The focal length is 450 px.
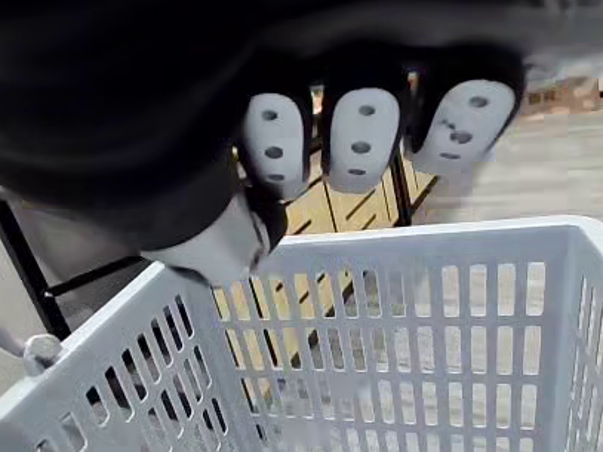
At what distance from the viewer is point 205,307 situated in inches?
11.58

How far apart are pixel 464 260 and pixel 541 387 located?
0.271ft

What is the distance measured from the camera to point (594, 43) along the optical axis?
2.53 inches

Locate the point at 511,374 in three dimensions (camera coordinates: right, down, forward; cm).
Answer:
(13.2, 9.3, 29.9)

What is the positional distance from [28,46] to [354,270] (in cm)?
25.7

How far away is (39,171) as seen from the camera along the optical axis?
0.06 meters

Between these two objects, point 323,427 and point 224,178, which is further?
point 323,427

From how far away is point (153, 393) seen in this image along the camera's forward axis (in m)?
0.26

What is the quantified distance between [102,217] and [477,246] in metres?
0.24

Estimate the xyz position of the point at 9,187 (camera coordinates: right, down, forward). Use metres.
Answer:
(-0.045, -0.006, 0.066)

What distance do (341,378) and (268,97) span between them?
0.28 meters

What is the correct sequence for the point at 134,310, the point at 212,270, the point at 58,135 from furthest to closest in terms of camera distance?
the point at 134,310 > the point at 212,270 > the point at 58,135

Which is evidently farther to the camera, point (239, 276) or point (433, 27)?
point (239, 276)

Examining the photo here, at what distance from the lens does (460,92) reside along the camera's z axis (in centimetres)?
7.0

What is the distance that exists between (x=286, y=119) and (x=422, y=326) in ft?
0.86

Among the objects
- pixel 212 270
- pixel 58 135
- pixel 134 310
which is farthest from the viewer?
pixel 134 310

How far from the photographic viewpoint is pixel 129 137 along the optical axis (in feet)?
0.20

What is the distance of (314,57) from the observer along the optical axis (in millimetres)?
69

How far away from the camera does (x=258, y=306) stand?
0.33m

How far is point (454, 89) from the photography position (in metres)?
0.07

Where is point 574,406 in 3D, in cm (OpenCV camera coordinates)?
(13.8, 9.1, 24.2)

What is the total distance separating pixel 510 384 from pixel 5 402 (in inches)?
11.10

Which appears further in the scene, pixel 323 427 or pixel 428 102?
pixel 323 427
